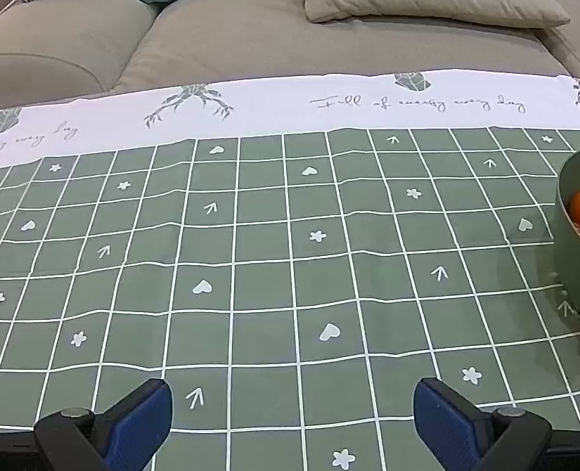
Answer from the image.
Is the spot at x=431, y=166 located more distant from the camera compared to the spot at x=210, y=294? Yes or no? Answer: yes
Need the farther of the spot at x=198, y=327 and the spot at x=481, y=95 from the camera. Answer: the spot at x=481, y=95
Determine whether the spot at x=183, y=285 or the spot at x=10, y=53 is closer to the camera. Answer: the spot at x=183, y=285
